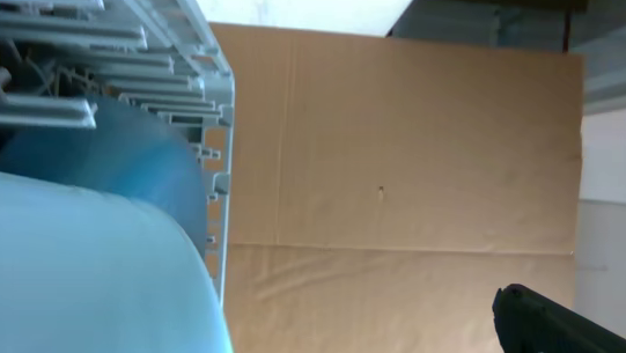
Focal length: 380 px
| camera range to pixel (343,78) (m) | 0.71 |
| pixel (235,19) minus pixel (134,19) depth (m) | 0.38 |
| spatial distance pixel (501,198) to pixel (580,45) (m) | 0.44 |
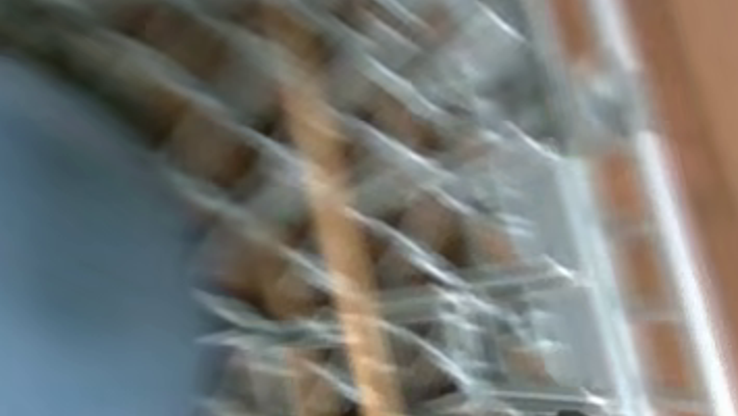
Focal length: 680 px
| camera range to pixel (682,75) (m) | 0.46 |
| spatial distance pixel (618,15) to pixel (3,400) (m) | 0.28 |
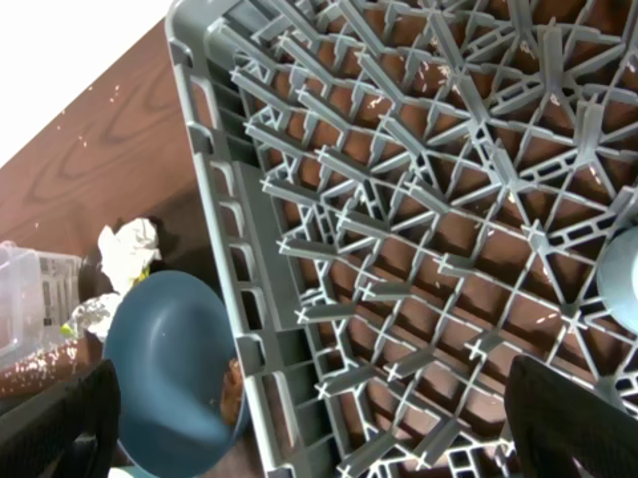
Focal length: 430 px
| camera range to pixel (31,262) (m) | 0.52 |
| spatial distance pixel (521,181) to pixel (31,262) (m) | 0.55 |
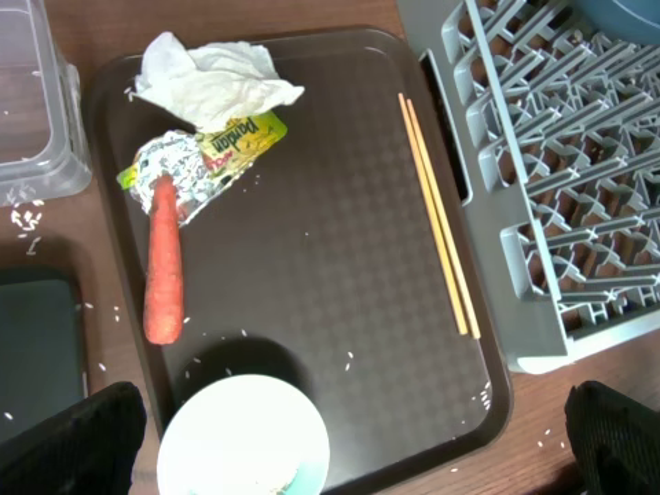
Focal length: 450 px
| camera range to pixel (630,245) (m) | 0.45 |
| spatial distance pixel (466,288) to pixel (630,245) (m) | 0.20 |
